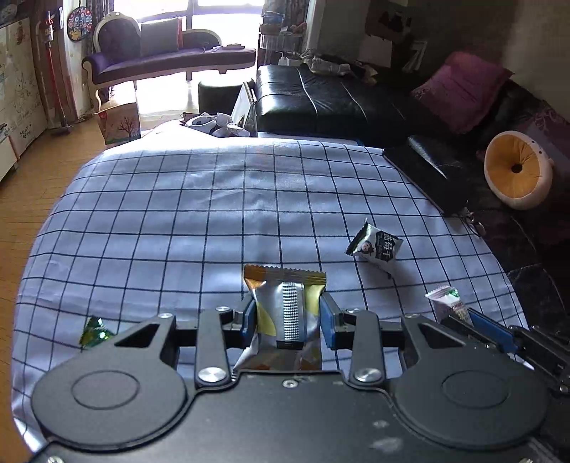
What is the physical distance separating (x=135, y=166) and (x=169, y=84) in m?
2.670

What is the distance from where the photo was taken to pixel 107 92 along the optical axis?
6.285ft

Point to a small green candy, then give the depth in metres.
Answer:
(93, 331), 0.193 metres

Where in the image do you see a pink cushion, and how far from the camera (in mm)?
(463, 89), 1244 mm

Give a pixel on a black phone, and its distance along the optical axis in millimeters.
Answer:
(424, 171), 419 millimeters

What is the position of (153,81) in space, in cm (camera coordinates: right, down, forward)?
(-148.9, -163.9, 222.2)

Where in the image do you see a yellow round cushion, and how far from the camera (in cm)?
[517, 169], 85.7 cm

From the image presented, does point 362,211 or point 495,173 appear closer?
point 362,211

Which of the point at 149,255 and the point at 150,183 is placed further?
the point at 150,183

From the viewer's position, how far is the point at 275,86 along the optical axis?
1.408 metres

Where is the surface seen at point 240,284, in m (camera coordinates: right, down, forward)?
(-0.053, 0.050, 0.264)

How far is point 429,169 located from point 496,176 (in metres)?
0.832

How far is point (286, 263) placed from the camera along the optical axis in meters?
0.288

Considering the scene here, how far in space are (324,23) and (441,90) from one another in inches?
38.80

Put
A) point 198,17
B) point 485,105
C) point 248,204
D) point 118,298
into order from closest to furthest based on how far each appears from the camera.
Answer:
point 118,298 < point 248,204 < point 485,105 < point 198,17

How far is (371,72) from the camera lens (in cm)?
161.1

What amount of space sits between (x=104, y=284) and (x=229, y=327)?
0.741 ft

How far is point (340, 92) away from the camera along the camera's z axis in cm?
134.6

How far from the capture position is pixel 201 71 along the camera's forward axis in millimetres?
2001

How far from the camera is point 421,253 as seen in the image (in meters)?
0.320

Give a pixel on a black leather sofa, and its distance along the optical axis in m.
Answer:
[338,100], 1.267 m

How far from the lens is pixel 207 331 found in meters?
0.081

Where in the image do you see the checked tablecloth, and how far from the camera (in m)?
[178,214], 0.308 m
